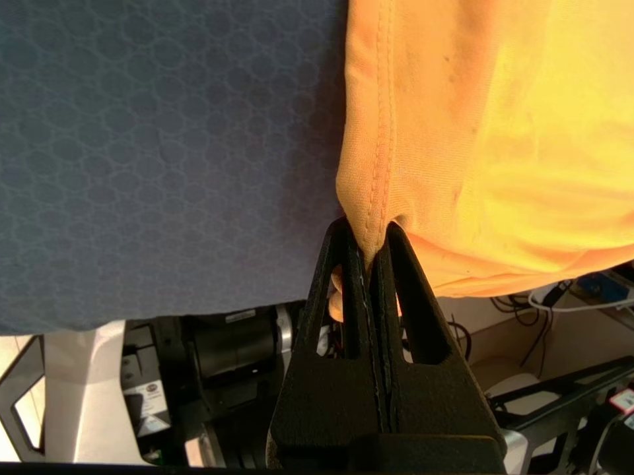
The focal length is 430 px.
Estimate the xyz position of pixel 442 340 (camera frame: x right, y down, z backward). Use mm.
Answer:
(27, 22, -91)

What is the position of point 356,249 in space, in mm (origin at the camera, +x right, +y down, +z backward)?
(10, 3, -112)

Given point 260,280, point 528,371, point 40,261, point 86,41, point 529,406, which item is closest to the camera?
point 86,41

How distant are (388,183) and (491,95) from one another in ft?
0.194

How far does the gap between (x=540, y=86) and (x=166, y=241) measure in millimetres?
144

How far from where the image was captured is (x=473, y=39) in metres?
0.126

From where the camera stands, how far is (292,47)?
119 mm

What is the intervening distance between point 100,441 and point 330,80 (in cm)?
59.4

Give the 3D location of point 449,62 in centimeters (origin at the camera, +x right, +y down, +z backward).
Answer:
(4.0, -5.3, -12.8)

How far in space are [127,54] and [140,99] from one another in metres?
0.011

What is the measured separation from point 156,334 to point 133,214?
51.2 cm

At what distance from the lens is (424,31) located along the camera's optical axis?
12.3 cm

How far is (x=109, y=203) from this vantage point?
122mm

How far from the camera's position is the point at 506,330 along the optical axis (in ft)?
4.054

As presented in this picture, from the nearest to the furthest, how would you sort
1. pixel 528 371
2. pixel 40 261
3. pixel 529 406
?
pixel 40 261, pixel 529 406, pixel 528 371

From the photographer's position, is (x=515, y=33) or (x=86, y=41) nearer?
(x=86, y=41)

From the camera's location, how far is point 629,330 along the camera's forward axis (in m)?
1.143

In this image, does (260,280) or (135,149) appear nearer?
(135,149)

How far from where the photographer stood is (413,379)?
0.266 ft

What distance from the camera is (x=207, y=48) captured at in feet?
0.361

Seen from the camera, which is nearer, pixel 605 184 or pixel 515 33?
pixel 515 33

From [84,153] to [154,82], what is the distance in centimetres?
2.6

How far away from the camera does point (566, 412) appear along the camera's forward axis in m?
0.408
